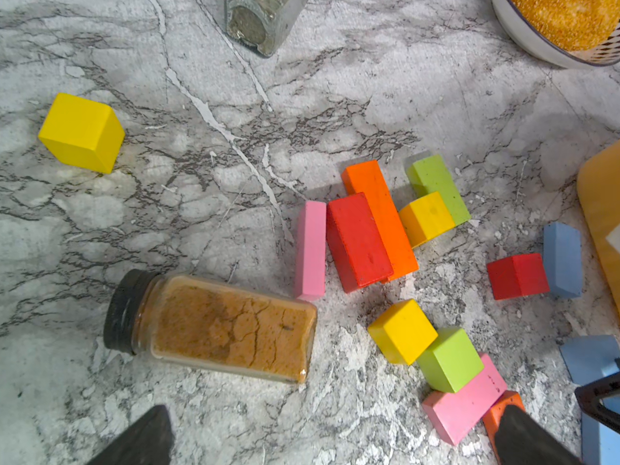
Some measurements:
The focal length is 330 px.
Operator: To find the yellow cube @ (83, 132) in the image after spotting the green bar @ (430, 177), should I look right or left?
Robot: Left
Operator: After a horizontal flip of the image, would the red cube @ (516, 274) sit on the left side of the yellow cube @ (83, 132)?
Robot: Yes
Operator: Moving the green bar and the brown spice jar only sideways so that one eclipses the other as seen from the camera, which gets eclipsed, the brown spice jar or the green bar?
Robot: The green bar
Operator: If the green bar gets picked up only if it is not closer to the camera than the brown spice jar, does the green bar get picked up?
Robot: Yes
Operator: If a gradient fades the image to black at its top edge, which of the brown spice jar or the yellow cube @ (83, 132) would be dimmed more?
Robot: The yellow cube
Operator: In a horizontally flipped copy of this photo, which side of the red cube @ (516, 274) would the brown spice jar be on: right or left?
Robot: Right
